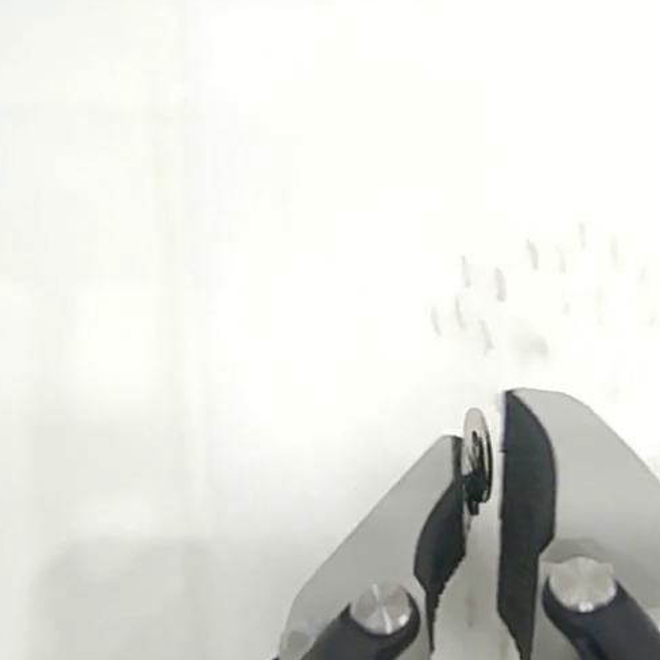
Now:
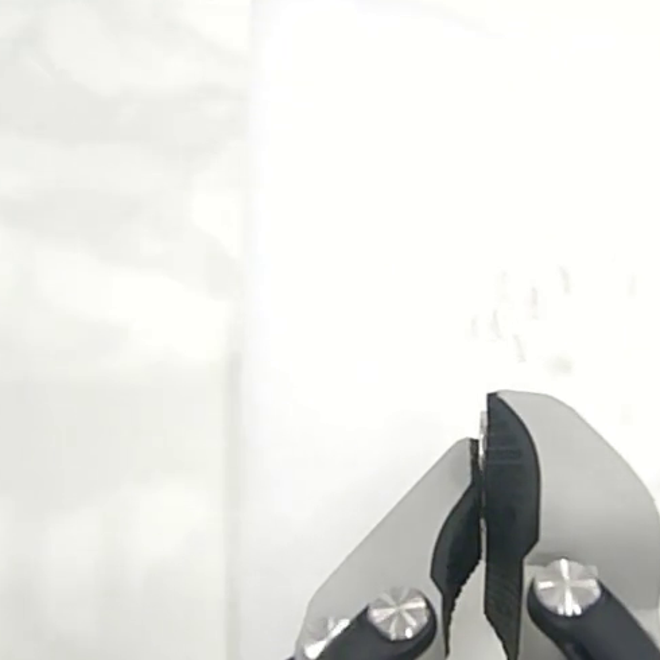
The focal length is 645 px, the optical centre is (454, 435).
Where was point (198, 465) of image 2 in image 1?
[157, 250]
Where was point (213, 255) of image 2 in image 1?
out of view
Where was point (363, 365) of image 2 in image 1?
[386, 99]
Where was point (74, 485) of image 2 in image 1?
out of view
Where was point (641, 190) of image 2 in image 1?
out of view
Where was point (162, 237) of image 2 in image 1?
out of view
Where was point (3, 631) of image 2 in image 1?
out of view
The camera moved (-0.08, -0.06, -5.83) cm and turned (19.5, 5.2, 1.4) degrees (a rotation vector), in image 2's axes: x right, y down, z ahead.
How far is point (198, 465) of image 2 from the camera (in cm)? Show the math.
Match in image 1: (157, 250)
Lens distortion: too large to triangulate
Estimated depth ≈ 20.4 cm
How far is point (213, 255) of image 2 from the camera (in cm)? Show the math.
Match in image 1: out of view, so can't triangulate
Estimated depth ≈ 24.7 cm
